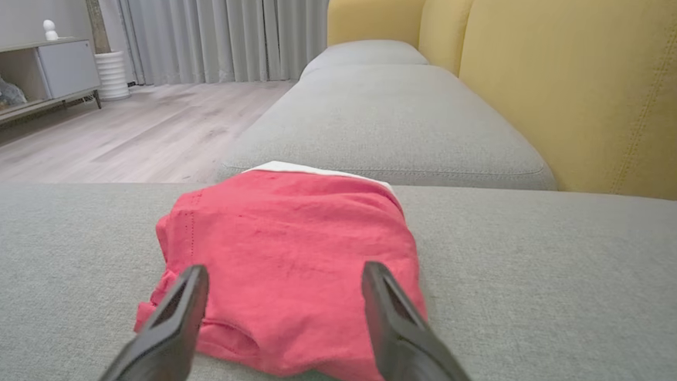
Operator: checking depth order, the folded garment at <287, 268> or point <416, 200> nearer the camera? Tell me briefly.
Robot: The folded garment at <287, 268> is nearer the lens.
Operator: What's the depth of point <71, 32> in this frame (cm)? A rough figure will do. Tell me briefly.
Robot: Maybe 291 cm.
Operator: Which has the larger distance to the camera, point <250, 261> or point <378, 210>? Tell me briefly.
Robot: That would be point <378, 210>.
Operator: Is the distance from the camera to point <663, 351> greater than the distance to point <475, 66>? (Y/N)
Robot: N
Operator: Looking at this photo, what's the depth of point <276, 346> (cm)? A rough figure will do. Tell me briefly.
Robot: Looks like 17 cm.
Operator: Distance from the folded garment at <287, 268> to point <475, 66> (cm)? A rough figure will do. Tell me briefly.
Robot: ~125 cm
